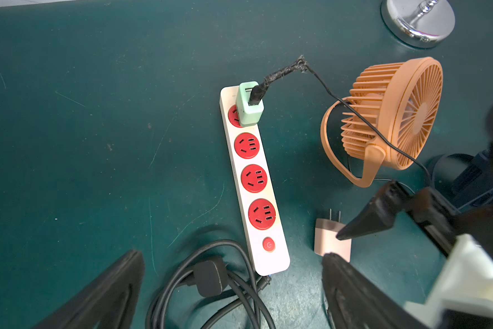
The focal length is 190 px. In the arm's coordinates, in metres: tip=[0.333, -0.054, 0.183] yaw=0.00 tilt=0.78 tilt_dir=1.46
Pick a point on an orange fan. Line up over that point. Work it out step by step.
Orange fan: at (388, 115)
Spot straight below the gripper: (220, 235)
Offset right in the picture: about 0.179 m
Offset up in the picture: about 0.121 m
Picture right, in the arm's axes = (cos(yaw), sin(yaw)) = (cos(0.00), sin(0.00)) = (1.000, 0.000)
Picture up, in the arm's axes = (-sin(yaw), cos(yaw)) = (0.000, 1.000)
Move = offset right * picture right + offset up * picture up = 0.179 * (1.000, 0.000) + 0.121 * (0.000, 1.000) = (0.179, 0.121) m
Goal = tip + move = (0.333, -0.054) + (0.179, 0.121) = (0.512, 0.067) m
Length of the move = sqrt(0.179^2 + 0.121^2) = 0.216 m
Lined up before moving (within 0.02 m)? 0.216 >= 0.02, so no
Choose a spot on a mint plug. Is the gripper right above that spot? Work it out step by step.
Mint plug: at (249, 105)
Spot straight below the gripper: (220, 235)
Offset right in the picture: about 0.030 m
Offset up in the picture: about 0.143 m
Picture right, in the arm's axes = (cos(yaw), sin(yaw)) = (cos(0.00), sin(0.00)) = (1.000, 0.000)
Picture up, in the arm's axes = (-sin(yaw), cos(yaw)) = (0.000, 1.000)
Move = offset right * picture right + offset up * picture up = 0.030 * (1.000, 0.000) + 0.143 * (0.000, 1.000) = (0.030, 0.143) m
Goal = tip + move = (0.333, -0.054) + (0.030, 0.143) = (0.363, 0.089) m
Length of the move = sqrt(0.030^2 + 0.143^2) = 0.146 m
Lined up (within 0.02 m)? 0.146 >= 0.02, so no
